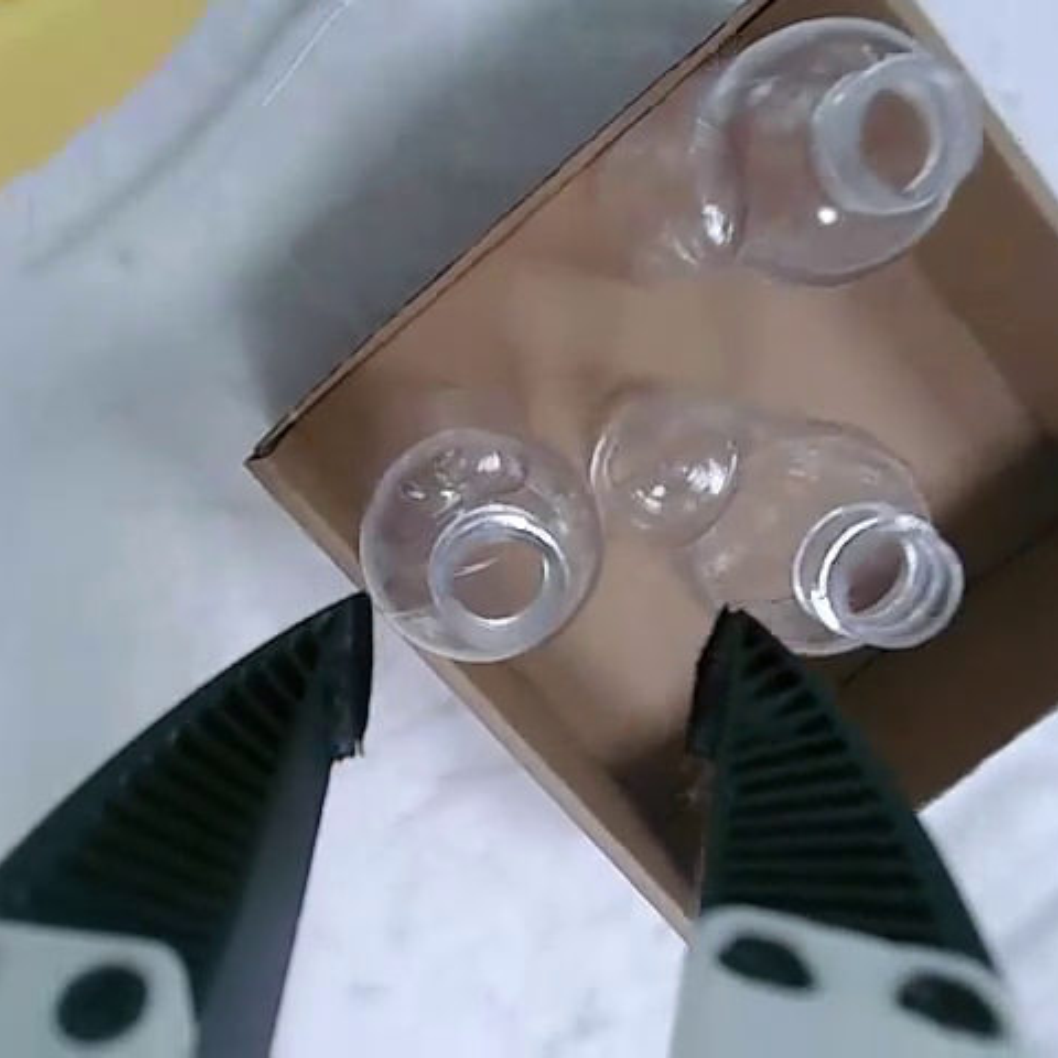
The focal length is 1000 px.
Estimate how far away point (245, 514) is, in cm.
25.5
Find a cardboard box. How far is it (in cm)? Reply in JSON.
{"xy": [975, 353], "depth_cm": 25.2}
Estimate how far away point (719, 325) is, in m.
0.25
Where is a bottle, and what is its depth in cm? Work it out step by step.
Pixel: (812, 155)
Opposite edges: (741, 53), (852, 276)
Size in pixels = sqrt((852 - 741)^2 + (276 - 53)^2) = 249 px
Actual size ≈ 3.9 cm
Depth = focal length * actual size / size in pixels = 1000 * 3.9 / 249 = 15.7 cm
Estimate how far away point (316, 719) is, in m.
0.12
